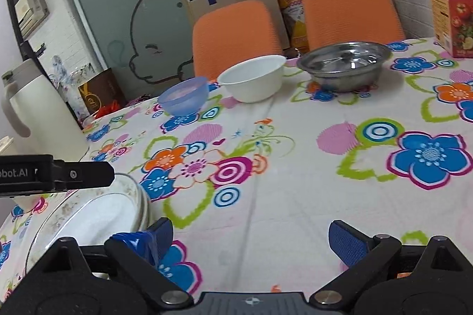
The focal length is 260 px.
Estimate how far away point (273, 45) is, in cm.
88.8
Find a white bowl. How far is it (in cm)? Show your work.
Pixel: (250, 81)
Endpoints: (227, 89), (282, 70)
Size in the image = sqrt((282 - 227)**2 + (89 - 70)**2) = 58 px
Real size ~ 9.1 cm
Distance = focal length * real size / size in the image = 260 * 9.1 / 58 = 40.8 cm
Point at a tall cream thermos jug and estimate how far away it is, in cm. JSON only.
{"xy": [34, 108], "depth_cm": 38.5}
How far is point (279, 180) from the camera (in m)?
0.255
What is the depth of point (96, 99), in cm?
155.0
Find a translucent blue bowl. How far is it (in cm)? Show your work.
Pixel: (182, 100)
Endpoints: (162, 108), (208, 89)
Size in the image = sqrt((208 - 162)**2 + (108 - 89)**2) = 50 px
Real size ~ 8.9 cm
Distance = focal length * real size / size in the image = 260 * 8.9 / 50 = 46.3 cm
